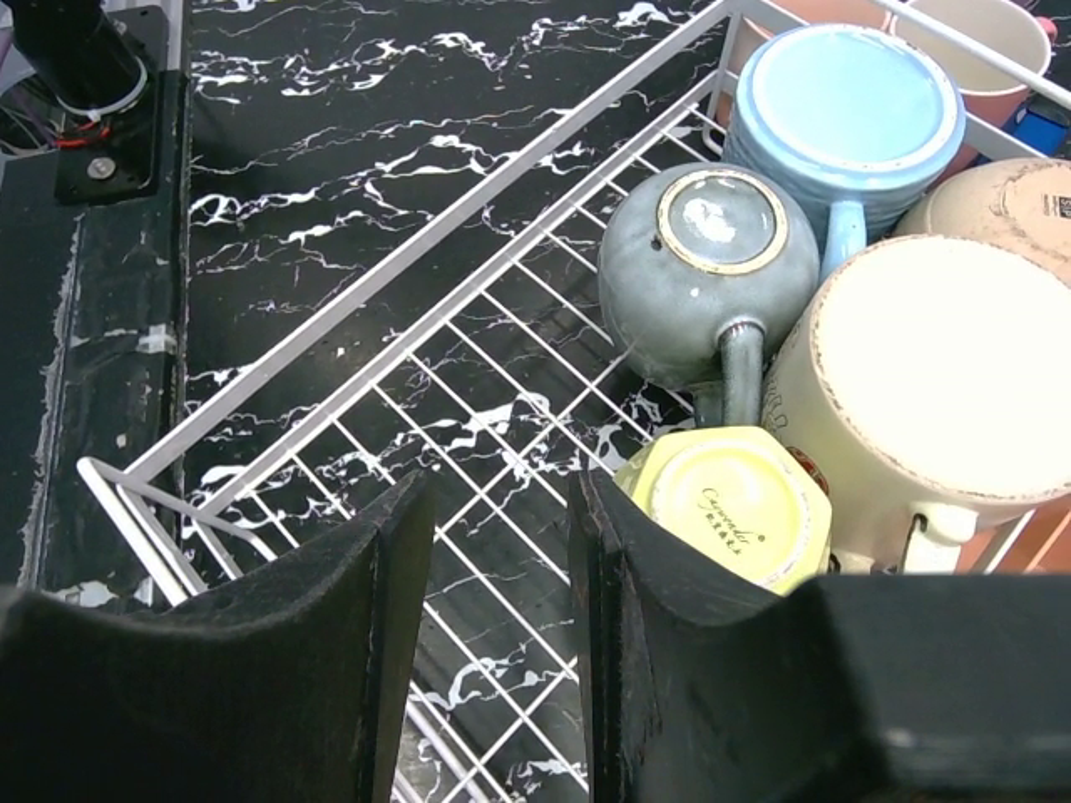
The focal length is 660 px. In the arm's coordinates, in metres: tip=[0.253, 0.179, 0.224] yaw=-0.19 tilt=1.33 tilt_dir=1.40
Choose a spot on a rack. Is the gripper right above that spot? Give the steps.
Rack: at (596, 417)
Spot straight below the gripper: (530, 618)
Gap right in the picture: about 0.039 m
Gap up in the picture: about 0.110 m
Picture right, in the arm's axes = (cos(yaw), sin(yaw)) = (cos(-0.19), sin(-0.19)) = (0.982, -0.189)
Picture up, in the arm's axes = (-sin(yaw), cos(yaw)) = (0.189, 0.982)
Move = gap right * picture right + gap up * picture up = 0.039 * (0.982, -0.189) + 0.110 * (0.189, 0.982) = (0.059, 0.101) m
Goal = tip + move = (0.253, 0.179) + (0.059, 0.101) = (0.312, 0.280) m
Distance to move = sqrt(0.059^2 + 0.101^2) = 0.117 m
Lined up (within 0.02 m)? 0.117 >= 0.02, so no
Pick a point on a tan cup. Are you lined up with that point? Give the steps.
Tan cup: at (991, 29)
Spot straight below the gripper: (530, 618)
Gap right in the picture: about 0.257 m
Gap up in the picture: about 0.289 m
Picture right, in the arm's axes = (cos(yaw), sin(yaw)) = (cos(-0.19), sin(-0.19)) = (0.982, -0.189)
Picture up, in the arm's axes = (-sin(yaw), cos(yaw)) = (0.189, 0.982)
Move = gap right * picture right + gap up * picture up = 0.257 * (0.982, -0.189) + 0.289 * (0.189, 0.982) = (0.307, 0.235) m
Goal = tip + move = (0.253, 0.179) + (0.307, 0.235) = (0.560, 0.414) m
Distance to move = sqrt(0.307^2 + 0.235^2) = 0.387 m
Lined up (within 0.02 m)? 0.387 >= 0.02, so no
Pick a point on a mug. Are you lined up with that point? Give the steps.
Mug: at (849, 117)
Spot straight below the gripper: (530, 618)
Gap right in the picture: about 0.148 m
Gap up in the picture: about 0.192 m
Picture right, in the arm's axes = (cos(yaw), sin(yaw)) = (cos(-0.19), sin(-0.19)) = (0.982, -0.189)
Picture up, in the arm's axes = (-sin(yaw), cos(yaw)) = (0.189, 0.982)
Move = gap right * picture right + gap up * picture up = 0.148 * (0.982, -0.189) + 0.192 * (0.189, 0.982) = (0.182, 0.161) m
Goal = tip + move = (0.253, 0.179) + (0.182, 0.161) = (0.435, 0.340) m
Distance to move = sqrt(0.182^2 + 0.161^2) = 0.243 m
Lined up (within 0.02 m)? 0.243 >= 0.02, so no
